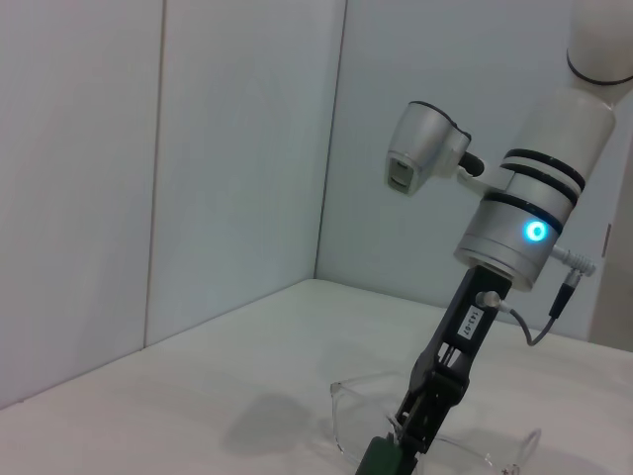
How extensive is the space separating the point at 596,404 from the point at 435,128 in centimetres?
38.3

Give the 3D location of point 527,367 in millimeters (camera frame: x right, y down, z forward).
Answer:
(246, 144, 686)

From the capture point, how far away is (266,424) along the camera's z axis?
494 mm

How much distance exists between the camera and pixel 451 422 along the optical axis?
535mm

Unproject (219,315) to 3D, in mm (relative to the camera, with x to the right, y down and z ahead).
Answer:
(-110, 91, 731)

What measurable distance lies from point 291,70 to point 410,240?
1.006 feet

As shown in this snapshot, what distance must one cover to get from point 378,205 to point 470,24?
28.1cm

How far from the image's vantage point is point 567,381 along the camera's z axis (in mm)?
659

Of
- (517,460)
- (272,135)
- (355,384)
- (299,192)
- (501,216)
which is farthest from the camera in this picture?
(299,192)

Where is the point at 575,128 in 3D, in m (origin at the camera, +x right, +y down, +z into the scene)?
(0.171, -0.072, 0.392)

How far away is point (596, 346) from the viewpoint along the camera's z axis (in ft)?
2.600

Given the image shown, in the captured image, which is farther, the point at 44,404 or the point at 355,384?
the point at 355,384

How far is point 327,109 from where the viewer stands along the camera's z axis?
0.905 meters

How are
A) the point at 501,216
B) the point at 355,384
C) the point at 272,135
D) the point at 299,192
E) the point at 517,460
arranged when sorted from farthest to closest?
the point at 299,192 → the point at 272,135 → the point at 355,384 → the point at 517,460 → the point at 501,216

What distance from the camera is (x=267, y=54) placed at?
2.346 feet

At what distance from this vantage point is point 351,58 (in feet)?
2.968

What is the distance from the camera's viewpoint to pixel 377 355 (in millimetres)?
668

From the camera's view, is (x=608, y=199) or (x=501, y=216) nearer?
(x=501, y=216)

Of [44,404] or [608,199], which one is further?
[608,199]

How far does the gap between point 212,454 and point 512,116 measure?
1.981ft

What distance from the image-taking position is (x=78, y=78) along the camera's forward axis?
0.468m

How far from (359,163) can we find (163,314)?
0.419 m

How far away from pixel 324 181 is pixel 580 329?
421 millimetres
